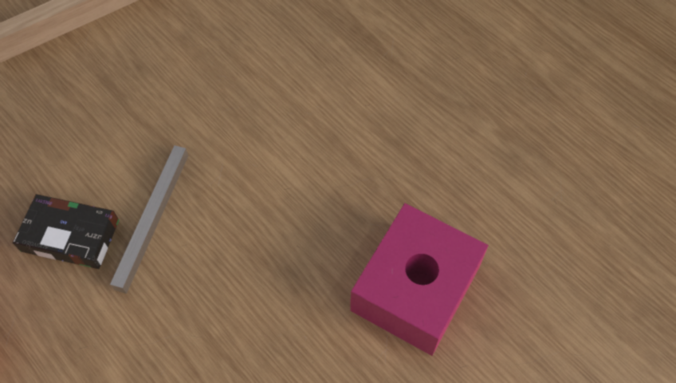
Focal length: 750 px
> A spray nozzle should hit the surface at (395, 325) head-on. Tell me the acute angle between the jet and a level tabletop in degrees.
approx. 0 degrees
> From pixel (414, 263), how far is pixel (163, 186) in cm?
approx. 19.0 cm
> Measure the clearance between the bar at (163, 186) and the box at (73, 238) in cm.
approx. 1.6 cm
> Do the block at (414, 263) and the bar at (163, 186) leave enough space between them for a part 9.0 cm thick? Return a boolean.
true
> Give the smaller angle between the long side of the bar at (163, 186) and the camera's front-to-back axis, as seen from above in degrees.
approx. 17 degrees
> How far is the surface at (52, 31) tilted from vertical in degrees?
approx. 0 degrees
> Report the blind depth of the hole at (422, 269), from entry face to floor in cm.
approx. 3.2 cm
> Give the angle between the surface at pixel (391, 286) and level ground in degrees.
approx. 0 degrees
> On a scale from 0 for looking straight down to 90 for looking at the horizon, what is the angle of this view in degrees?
approx. 28 degrees
